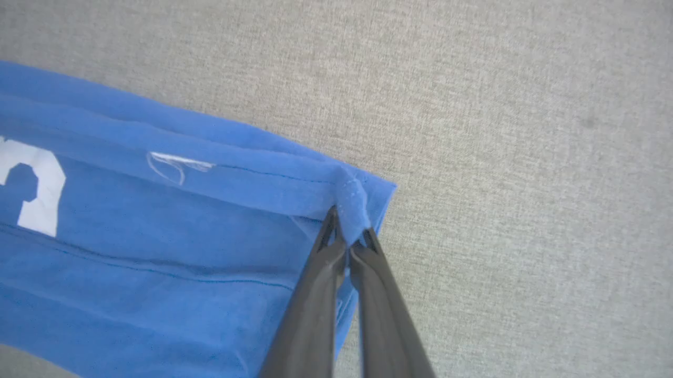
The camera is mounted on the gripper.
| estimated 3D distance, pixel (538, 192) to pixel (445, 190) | 5.0 cm |
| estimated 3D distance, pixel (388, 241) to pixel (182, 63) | 15.0 cm |
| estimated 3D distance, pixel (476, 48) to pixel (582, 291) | 14.3 cm |
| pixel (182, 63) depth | 14.3 cm |
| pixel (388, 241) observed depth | 13.6 cm |
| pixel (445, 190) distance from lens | 13.6 cm |
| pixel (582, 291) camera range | 13.4 cm |
